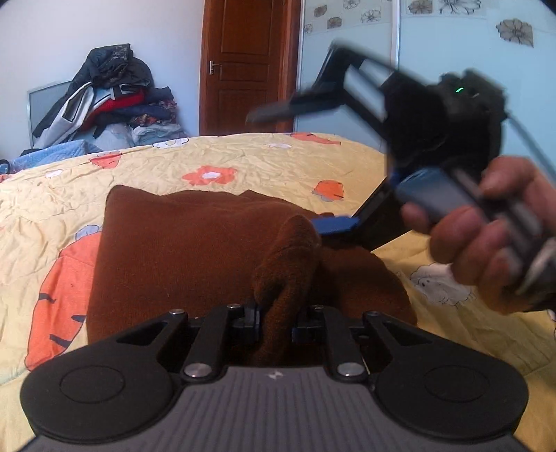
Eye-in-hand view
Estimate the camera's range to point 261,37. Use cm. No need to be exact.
about 197 cm
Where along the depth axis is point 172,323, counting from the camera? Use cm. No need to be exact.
about 8 cm
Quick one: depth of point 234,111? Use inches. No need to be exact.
about 88 in
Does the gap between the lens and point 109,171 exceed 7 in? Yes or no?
yes
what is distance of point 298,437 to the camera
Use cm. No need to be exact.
about 4 cm
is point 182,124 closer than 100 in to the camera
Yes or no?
yes
